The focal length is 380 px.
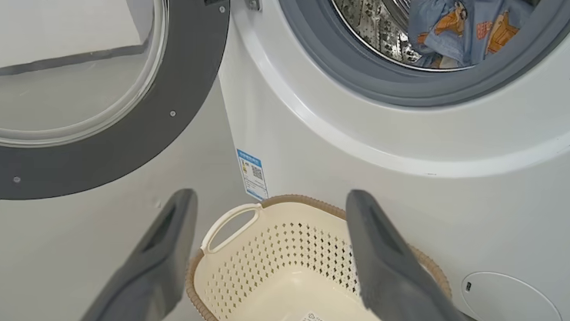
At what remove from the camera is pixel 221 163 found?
0.859 m

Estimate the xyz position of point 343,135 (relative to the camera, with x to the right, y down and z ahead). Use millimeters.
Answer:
(74, -31, 495)

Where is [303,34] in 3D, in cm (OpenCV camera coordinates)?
(2.2, -15.2, 45.3)

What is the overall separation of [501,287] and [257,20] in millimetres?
425

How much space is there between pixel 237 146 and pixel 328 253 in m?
0.242

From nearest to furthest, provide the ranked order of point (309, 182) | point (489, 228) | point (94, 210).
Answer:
point (489, 228) → point (309, 182) → point (94, 210)

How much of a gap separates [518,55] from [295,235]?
0.379 metres

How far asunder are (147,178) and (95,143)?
423 millimetres

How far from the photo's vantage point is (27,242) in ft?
2.373

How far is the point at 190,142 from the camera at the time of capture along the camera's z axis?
94.0cm

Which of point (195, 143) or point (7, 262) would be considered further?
point (195, 143)

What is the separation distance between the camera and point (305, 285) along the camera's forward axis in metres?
0.591

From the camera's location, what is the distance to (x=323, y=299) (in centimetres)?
56.8

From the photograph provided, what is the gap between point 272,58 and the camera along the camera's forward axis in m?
0.508

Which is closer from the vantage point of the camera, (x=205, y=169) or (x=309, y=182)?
(x=309, y=182)

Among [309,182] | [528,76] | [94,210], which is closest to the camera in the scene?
[528,76]

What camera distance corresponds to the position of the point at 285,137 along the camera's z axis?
0.558 metres

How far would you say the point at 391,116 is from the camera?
1.431 ft

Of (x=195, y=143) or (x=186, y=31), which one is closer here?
(x=186, y=31)

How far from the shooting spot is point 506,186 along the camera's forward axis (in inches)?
14.49

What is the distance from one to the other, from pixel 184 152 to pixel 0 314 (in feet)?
1.545

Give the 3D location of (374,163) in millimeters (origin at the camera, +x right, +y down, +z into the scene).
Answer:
(106, 4, 467)

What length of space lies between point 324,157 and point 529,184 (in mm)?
239
